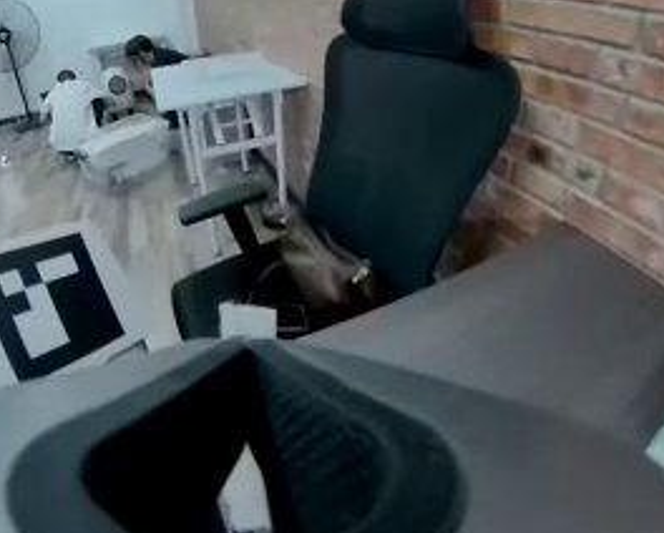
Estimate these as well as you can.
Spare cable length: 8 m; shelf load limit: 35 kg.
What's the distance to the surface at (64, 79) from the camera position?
Roughly 2.159 metres from the viewpoint.
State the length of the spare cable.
The spare cable is 8 m long.
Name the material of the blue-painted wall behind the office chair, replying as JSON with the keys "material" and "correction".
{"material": "brick", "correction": "The wall behind the chair is reddish-brown brick, not painted blue."}
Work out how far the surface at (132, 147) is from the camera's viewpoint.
I'd say 2.141 metres.
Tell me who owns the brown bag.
Can't tell from the photo.
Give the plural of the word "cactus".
Cacti or cactuses
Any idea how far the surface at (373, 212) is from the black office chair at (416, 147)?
I get 0.183 metres.
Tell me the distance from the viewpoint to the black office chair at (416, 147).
The black office chair at (416, 147) sits about 0.728 metres away.
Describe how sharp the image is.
The image is rather soft and blurry, with little fine detail.
